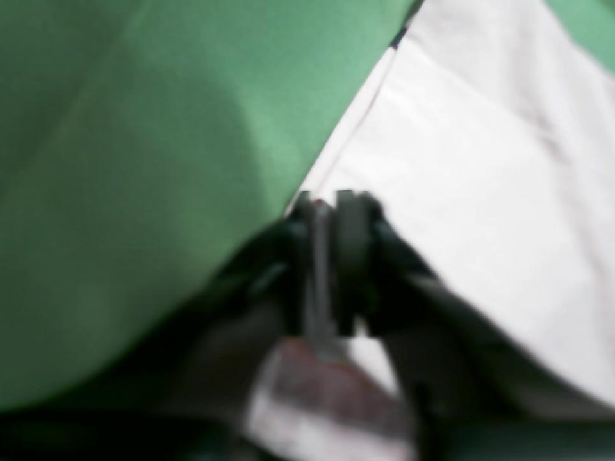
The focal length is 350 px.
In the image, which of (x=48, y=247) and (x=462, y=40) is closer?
(x=48, y=247)

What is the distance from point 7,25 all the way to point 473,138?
280 mm

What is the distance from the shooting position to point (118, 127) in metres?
0.186

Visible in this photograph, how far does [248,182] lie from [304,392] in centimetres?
11.7

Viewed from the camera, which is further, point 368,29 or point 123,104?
point 368,29

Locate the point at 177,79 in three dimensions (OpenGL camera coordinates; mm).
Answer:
(-72, 84, -200)

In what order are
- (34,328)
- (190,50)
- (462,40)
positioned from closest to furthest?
(34,328) < (190,50) < (462,40)

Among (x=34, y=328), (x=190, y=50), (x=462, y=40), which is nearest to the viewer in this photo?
(x=34, y=328)

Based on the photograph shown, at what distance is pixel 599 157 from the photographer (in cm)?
27.1

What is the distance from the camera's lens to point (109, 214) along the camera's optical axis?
176 millimetres

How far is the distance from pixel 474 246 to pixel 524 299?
5.0 cm

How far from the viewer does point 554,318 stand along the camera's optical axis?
22.4 centimetres

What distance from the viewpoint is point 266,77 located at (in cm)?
21.4

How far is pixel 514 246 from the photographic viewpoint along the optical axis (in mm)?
233

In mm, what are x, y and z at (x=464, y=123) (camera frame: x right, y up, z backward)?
(114, 78, -246)

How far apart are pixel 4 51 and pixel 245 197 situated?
0.137 metres

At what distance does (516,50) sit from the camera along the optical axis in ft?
0.858

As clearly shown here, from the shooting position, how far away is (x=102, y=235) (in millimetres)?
174

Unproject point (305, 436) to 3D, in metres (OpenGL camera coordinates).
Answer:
(-0.001, -0.105, -0.176)

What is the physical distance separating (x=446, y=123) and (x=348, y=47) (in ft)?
0.280

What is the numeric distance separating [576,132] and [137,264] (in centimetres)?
33.1

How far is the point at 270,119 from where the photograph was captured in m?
0.209

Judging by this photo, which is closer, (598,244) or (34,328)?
(34,328)
